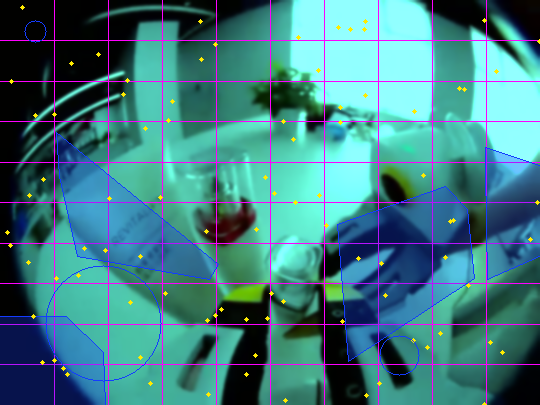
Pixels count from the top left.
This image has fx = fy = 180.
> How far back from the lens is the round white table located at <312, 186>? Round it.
About 16 inches.
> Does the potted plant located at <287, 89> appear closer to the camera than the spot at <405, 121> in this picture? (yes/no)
Yes
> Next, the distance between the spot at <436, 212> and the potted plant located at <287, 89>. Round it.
~33 inches
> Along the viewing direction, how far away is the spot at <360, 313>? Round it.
I'd estimate 3 inches.
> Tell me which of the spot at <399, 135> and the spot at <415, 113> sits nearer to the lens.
The spot at <399, 135> is the nearer one.
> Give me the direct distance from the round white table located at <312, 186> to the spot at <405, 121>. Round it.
approx 75 inches
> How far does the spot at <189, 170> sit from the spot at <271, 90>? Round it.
That's roughly 32 inches.
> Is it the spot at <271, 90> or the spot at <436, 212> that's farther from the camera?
The spot at <271, 90>, it's more distant.
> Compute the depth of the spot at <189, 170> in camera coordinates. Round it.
It's 3 inches away.
